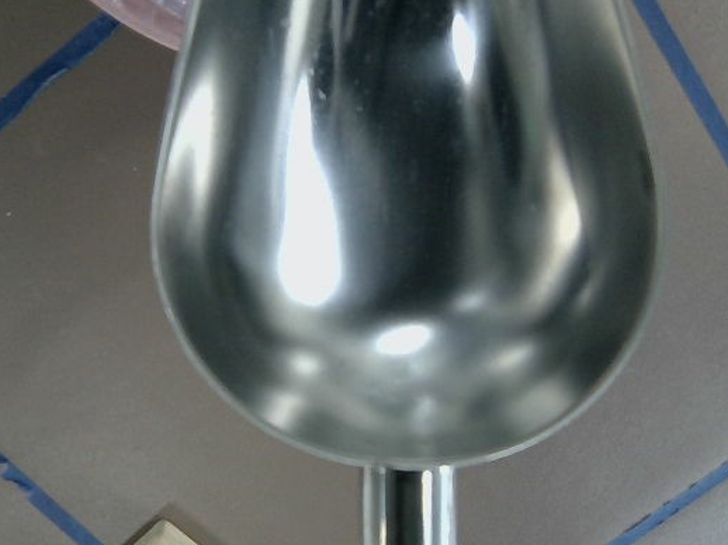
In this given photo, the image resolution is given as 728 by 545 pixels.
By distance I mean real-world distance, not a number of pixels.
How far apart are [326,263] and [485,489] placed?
11.37 inches

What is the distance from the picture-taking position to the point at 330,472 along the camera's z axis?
0.36m

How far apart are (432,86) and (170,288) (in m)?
0.07

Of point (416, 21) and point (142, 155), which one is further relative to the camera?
point (142, 155)

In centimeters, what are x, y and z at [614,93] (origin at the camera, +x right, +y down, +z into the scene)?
(6.1, -4.4, 16.3)

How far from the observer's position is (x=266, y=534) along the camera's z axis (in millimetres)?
361

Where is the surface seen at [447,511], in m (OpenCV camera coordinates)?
(0.015, 0.043, 0.115)

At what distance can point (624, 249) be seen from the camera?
139 millimetres

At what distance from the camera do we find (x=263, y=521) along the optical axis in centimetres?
35.9

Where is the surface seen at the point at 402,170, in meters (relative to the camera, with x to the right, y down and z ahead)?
(0.007, -0.019, 0.123)

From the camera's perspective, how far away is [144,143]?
0.30m

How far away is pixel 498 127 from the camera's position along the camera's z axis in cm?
12.7

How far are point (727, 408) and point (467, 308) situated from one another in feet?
1.06

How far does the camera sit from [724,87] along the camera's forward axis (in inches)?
13.03

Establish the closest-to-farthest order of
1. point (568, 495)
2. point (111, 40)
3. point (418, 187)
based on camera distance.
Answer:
1. point (418, 187)
2. point (111, 40)
3. point (568, 495)

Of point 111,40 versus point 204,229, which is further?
point 111,40

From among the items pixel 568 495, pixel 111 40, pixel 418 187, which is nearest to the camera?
pixel 418 187

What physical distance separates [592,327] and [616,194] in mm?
29

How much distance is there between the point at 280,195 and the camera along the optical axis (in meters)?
0.12

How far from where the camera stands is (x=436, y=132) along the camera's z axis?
124mm

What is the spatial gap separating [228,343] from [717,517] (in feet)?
1.26

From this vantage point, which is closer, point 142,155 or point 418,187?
point 418,187

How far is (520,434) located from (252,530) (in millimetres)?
277
